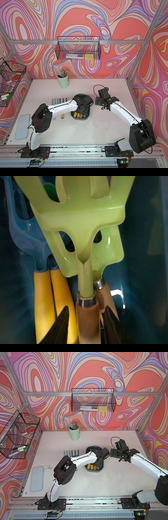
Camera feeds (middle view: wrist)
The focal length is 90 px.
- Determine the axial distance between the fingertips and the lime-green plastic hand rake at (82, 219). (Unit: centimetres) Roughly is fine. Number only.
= 2
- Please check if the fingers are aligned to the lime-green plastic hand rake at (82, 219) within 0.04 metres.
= no
